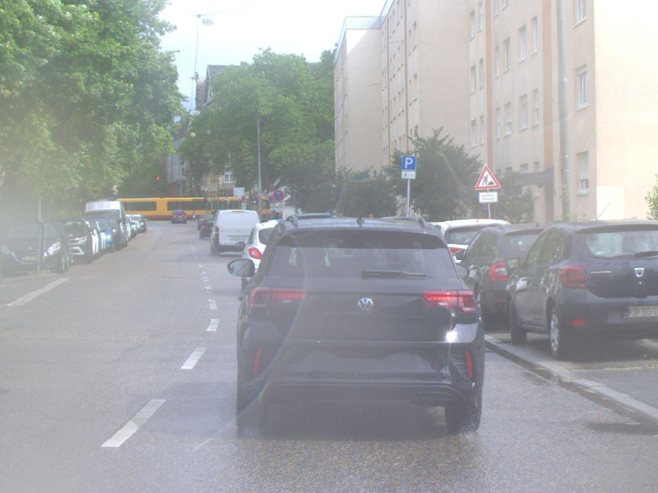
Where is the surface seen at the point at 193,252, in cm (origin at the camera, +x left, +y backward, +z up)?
(90, -1154, -4)

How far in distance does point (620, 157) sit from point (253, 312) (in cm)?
4314

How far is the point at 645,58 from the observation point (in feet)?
175

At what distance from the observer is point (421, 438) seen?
12066 mm

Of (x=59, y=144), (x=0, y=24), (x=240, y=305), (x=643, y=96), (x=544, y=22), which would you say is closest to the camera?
(x=240, y=305)

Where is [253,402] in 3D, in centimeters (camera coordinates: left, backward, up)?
(50, -1158, -104)

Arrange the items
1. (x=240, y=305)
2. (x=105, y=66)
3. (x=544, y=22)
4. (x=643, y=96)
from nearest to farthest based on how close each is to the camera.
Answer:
(x=240, y=305) → (x=643, y=96) → (x=105, y=66) → (x=544, y=22)

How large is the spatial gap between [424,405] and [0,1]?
2506cm

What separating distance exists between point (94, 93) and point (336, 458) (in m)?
48.5

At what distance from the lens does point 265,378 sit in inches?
457

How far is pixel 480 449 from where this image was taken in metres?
11.7

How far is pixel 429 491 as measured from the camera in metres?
9.76

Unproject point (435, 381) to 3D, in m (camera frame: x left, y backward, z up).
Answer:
(-0.71, -11.51, -0.89)

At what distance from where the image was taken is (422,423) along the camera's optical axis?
11.5m

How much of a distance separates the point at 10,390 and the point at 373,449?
4598mm

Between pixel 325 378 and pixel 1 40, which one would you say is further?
pixel 1 40

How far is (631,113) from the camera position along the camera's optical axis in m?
53.5

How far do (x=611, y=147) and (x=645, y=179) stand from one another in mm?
1466

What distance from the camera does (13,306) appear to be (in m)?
28.4

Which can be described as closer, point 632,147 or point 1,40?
point 1,40

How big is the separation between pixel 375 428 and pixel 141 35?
173 ft

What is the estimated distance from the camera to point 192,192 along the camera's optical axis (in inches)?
458

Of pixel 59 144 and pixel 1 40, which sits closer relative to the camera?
pixel 1 40
